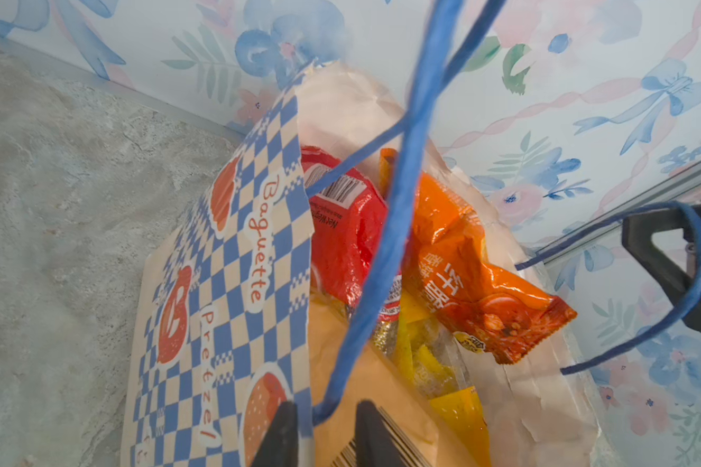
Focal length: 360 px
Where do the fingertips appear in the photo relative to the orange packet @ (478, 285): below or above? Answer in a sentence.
The fingertips appear below the orange packet @ (478, 285) in the photo.

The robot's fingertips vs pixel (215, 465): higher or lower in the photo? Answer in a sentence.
The robot's fingertips are higher in the photo.

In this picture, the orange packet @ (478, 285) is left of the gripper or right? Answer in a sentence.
In the photo, the orange packet @ (478, 285) is found to the right of the gripper.

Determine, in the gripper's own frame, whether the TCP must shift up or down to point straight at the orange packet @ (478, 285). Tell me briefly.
The gripper should go down.

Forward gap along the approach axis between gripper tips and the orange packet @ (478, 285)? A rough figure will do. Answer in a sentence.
Only counting the approach direction, the orange packet @ (478, 285) is forward of the fingertip plane by 114 mm.

